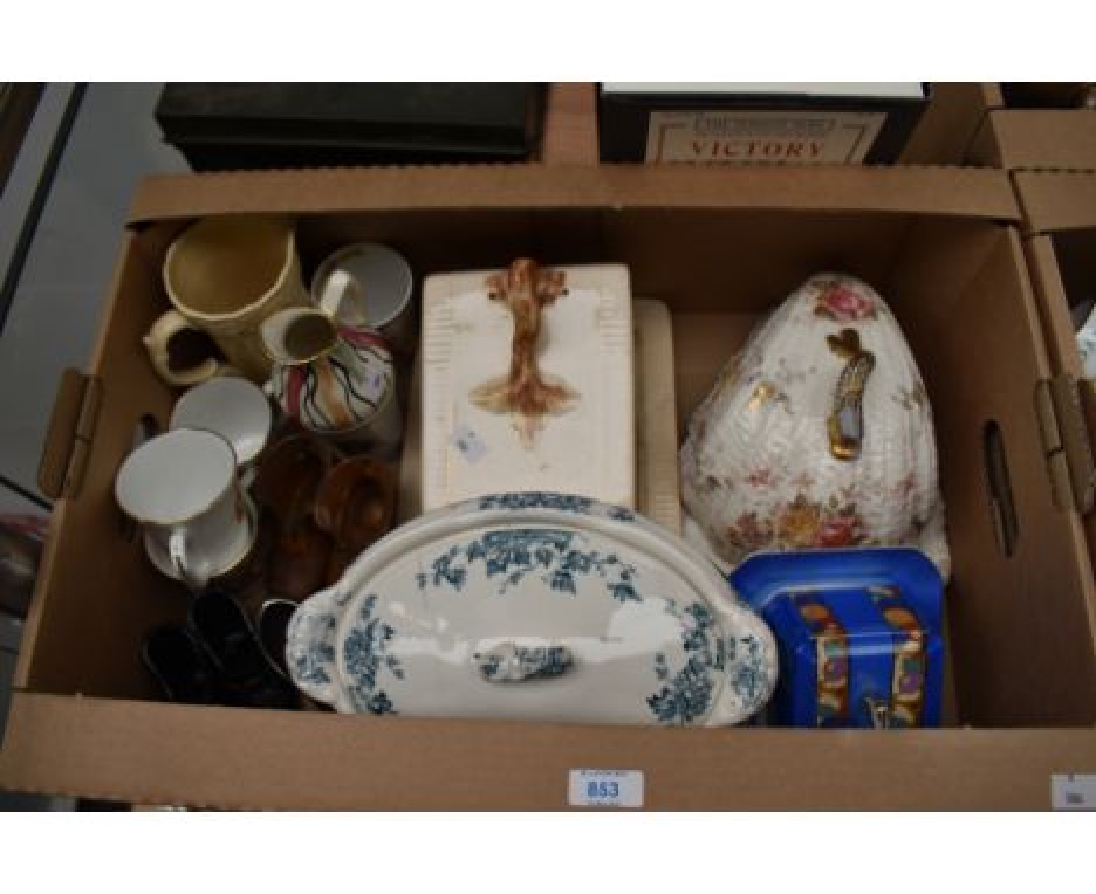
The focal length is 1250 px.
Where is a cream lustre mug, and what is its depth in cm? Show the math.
Position in the image: (225, 296)
Opposite edges: (172, 384), (272, 218)
Size in the image = √((272 - 172)² + (384 - 218)²) = 194 px
Real size ≈ 13.9 cm
Distance = focal length · real size / size in the image = 1250 · 13.9 / 194 = 89.6 cm
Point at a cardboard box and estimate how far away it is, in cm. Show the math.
Position in the image: (757, 122)
Opposite edges: (598, 125), (916, 120)
Size in the image = √((916 - 598)² + (125 - 120)²) = 318 px
Real size ≈ 21.0 cm
Distance = focal length · real size / size in the image = 1250 · 21.0 / 318 = 82.5 cm
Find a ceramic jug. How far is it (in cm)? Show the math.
Position in the image: (333, 370)
Opposite edges: (293, 307), (385, 450)
Size in the image = √((385 - 293)² + (450 - 307)²) = 170 px
Real size ≈ 11.5 cm
Distance = focal length · real size / size in the image = 1250 · 11.5 / 170 = 84.6 cm
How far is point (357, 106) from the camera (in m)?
0.88
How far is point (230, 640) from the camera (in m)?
0.84
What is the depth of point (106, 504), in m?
0.84
